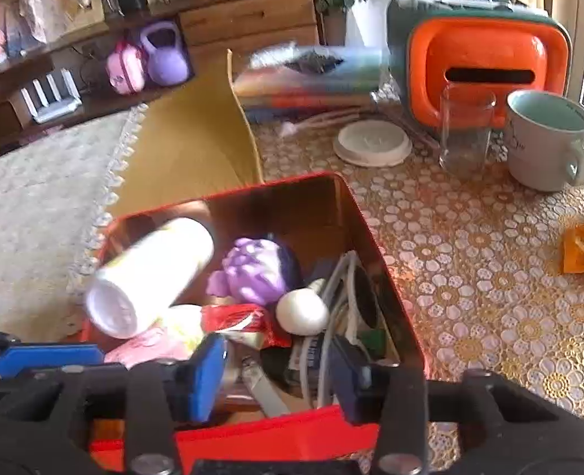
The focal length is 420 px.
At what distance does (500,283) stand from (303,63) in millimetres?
346

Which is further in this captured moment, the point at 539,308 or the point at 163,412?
the point at 539,308

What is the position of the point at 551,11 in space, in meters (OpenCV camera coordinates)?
(0.906, -0.788, 1.102)

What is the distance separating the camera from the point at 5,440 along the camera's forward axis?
0.170 feet

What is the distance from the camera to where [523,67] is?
35.6 centimetres

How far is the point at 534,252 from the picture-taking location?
0.986ft

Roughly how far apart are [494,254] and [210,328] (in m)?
0.223

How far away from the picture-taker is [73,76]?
5.520 ft

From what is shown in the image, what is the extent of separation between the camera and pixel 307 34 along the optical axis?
1.457 meters

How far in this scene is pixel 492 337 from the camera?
254 millimetres

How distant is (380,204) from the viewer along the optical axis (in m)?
0.371

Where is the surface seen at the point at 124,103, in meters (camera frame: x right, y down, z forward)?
(-0.672, -0.546, 1.548)

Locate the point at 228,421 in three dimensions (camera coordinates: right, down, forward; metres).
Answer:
(-0.038, 0.110, 0.232)

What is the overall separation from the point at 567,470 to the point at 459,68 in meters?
0.399

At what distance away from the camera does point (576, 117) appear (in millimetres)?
325

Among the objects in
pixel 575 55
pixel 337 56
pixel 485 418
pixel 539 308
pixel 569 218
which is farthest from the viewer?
pixel 575 55

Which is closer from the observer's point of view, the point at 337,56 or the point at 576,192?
the point at 576,192

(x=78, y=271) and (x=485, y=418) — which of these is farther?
(x=78, y=271)

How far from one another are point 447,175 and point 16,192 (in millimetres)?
547

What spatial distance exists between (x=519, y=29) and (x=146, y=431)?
436 millimetres

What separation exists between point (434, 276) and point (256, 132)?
0.291 m

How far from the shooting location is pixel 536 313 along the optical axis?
0.260 metres

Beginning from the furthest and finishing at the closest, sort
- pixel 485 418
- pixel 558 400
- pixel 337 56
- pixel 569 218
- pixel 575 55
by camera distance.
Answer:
pixel 575 55
pixel 337 56
pixel 569 218
pixel 558 400
pixel 485 418
